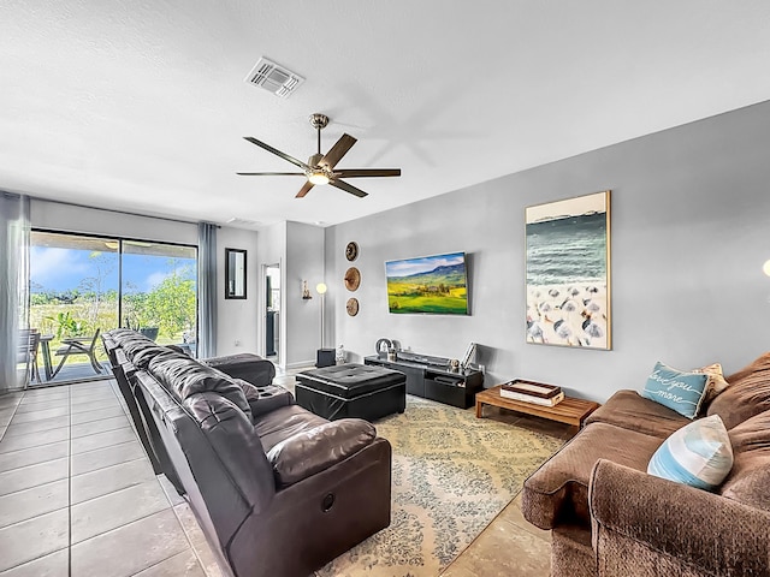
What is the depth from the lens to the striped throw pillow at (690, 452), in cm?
124.4
